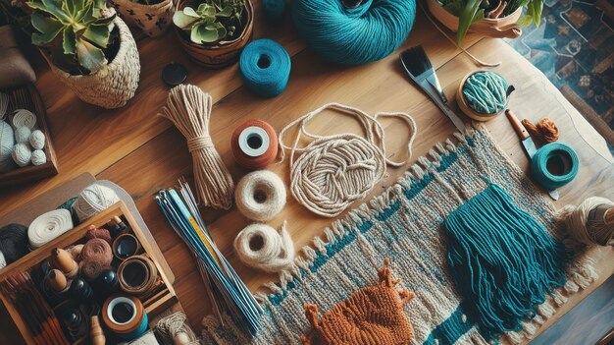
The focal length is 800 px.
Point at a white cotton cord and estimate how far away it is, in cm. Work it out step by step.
Position in the image: (265, 248)
Opposite edges: (234, 239), (294, 255)
Size in pixels = √((294 - 234)² + (255 - 239)²) = 62 px
Actual size ≈ 7.3 cm
Distance from the camera = focal length × actual size / size in pixels = 800 × 7.3 / 62 = 94.2 cm
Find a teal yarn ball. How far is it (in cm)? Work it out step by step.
Position in the image: (265, 67)
Opposite edges: (258, 39), (273, 96)
Size in pixels = √((273 - 258)² + (96 - 39)²) = 59 px
Actual size ≈ 7.3 cm
Distance from the camera = focal length × actual size / size in pixels = 800 × 7.3 / 59 = 99.0 cm
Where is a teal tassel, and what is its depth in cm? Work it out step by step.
Position in the image: (502, 261)
Opposite edges: (483, 191), (520, 328)
Size in pixels = √((520 - 483)² + (328 - 191)²) = 142 px
Actual size ≈ 17.3 cm
Distance from the camera = focal length × actual size / size in pixels = 800 × 17.3 / 142 = 97.5 cm
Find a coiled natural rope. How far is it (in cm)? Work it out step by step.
Position in the image: (338, 161)
Opposite edges: (291, 191), (411, 117)
Size in pixels = √((411 - 291)² + (191 - 117)²) = 141 px
Actual size ≈ 17.5 cm
Distance from the camera = focal length × actual size / size in pixels = 800 × 17.5 / 141 = 99.3 cm
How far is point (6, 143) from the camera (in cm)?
94.7
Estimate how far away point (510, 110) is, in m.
1.027
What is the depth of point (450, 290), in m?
0.972
